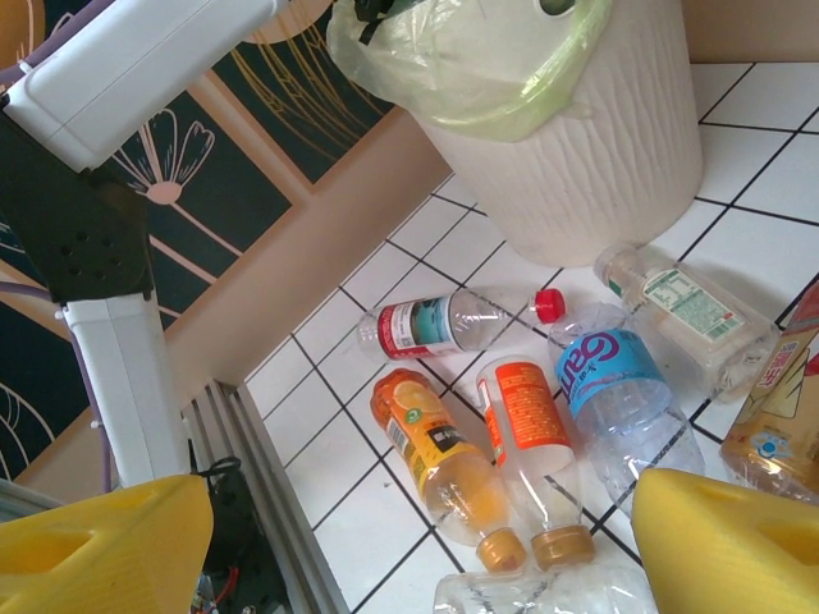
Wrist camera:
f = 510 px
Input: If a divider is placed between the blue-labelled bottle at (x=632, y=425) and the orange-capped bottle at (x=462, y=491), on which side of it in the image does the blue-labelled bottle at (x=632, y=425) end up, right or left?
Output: right
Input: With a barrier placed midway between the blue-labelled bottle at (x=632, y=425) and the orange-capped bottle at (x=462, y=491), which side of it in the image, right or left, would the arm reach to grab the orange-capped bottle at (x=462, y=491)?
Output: left
